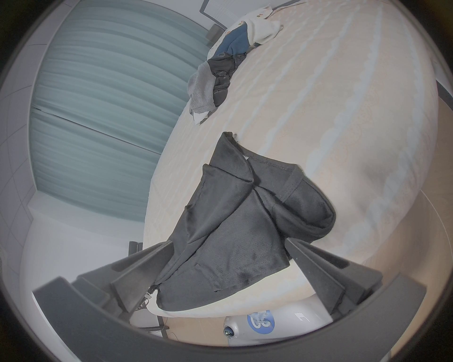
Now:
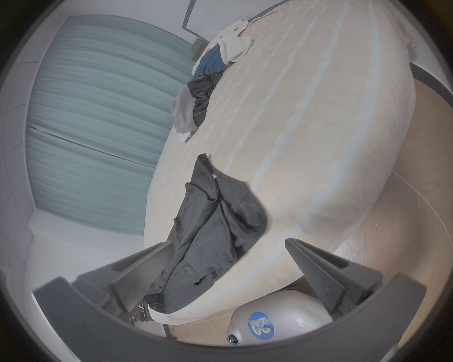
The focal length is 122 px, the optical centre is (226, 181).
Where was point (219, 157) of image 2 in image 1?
[251, 136]
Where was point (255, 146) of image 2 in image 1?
[307, 124]
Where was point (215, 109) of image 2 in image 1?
[241, 87]
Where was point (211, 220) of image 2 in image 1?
[242, 212]
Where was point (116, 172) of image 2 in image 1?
[121, 156]
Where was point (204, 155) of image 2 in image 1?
[230, 133]
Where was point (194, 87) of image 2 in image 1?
[214, 65]
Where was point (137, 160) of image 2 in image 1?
[142, 145]
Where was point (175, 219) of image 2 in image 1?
[186, 207]
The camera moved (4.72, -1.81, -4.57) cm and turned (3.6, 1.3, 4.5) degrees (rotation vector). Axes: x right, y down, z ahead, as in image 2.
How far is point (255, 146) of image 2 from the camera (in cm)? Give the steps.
Same point in image 1: (307, 124)
Lens distortion: too large to triangulate
Depth by eye ≈ 17.8 cm
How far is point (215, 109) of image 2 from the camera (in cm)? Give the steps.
Same point in image 1: (241, 87)
Lens distortion: too large to triangulate
Depth by eye ≈ 34.8 cm
